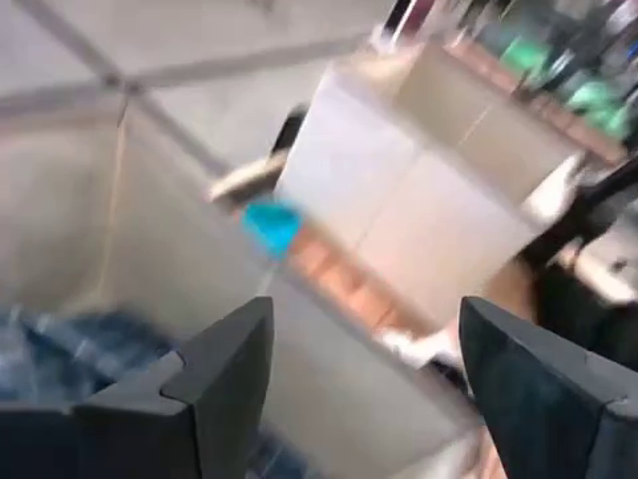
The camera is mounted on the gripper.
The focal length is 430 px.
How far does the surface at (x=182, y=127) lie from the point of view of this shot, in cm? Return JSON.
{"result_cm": 205.0}
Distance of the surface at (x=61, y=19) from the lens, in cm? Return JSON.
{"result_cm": 222.2}
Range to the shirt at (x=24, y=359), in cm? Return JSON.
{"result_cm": 24.5}
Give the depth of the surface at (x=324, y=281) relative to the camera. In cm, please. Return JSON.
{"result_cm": 53.1}
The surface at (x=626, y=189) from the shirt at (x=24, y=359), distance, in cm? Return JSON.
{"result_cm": 67.3}
